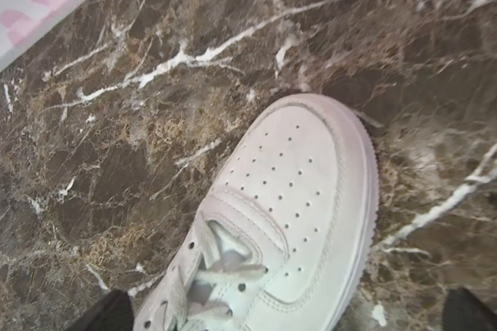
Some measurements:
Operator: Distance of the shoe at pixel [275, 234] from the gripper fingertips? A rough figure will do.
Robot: 6 cm
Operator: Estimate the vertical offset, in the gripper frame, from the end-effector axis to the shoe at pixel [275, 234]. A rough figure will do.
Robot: 3 cm down
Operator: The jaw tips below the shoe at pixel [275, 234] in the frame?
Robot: yes
